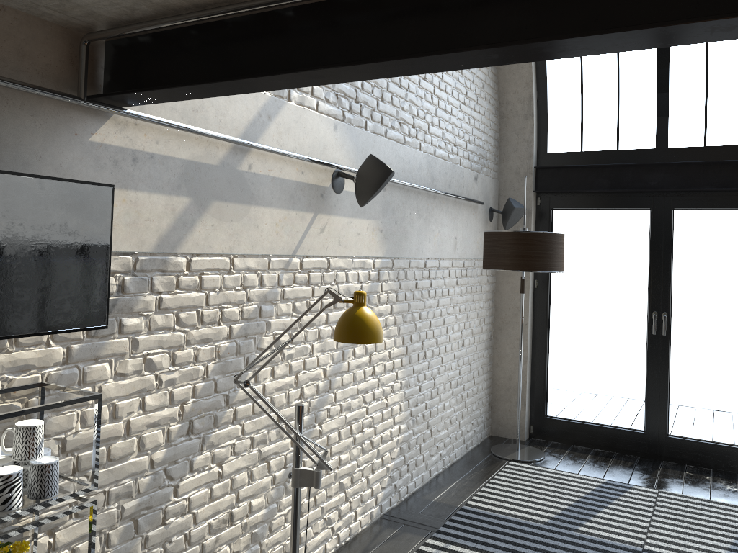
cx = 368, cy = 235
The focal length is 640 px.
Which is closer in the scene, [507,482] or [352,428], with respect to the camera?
[352,428]

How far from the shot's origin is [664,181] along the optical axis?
18.6 ft

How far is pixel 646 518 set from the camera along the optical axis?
4352mm

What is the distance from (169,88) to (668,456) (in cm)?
543

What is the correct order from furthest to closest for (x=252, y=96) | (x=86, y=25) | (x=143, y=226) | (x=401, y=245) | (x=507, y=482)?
1. (x=507, y=482)
2. (x=401, y=245)
3. (x=252, y=96)
4. (x=143, y=226)
5. (x=86, y=25)

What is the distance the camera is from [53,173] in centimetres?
211

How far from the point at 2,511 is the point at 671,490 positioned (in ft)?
15.7

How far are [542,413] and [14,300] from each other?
545 cm

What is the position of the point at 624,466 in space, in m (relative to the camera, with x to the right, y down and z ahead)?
(2.19, 1.98, 5.46)

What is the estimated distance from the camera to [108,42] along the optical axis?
2264mm

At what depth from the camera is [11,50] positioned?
1.98 metres

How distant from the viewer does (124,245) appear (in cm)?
236

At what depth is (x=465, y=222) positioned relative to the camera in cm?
552

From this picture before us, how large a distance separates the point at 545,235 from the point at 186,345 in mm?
2536

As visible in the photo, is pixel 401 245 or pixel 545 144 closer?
pixel 401 245

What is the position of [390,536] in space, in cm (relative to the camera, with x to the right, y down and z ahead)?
(14, 187, 396)

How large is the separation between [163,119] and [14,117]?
1.86 ft

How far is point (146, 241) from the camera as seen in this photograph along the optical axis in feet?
8.05

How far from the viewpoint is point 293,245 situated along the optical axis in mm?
3301

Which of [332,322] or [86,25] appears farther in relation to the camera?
[332,322]

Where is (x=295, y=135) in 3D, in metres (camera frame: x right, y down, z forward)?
(-0.38, -0.51, 3.29)

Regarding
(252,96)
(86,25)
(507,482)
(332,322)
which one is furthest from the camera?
(507,482)

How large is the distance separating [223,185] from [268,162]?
13.7 inches
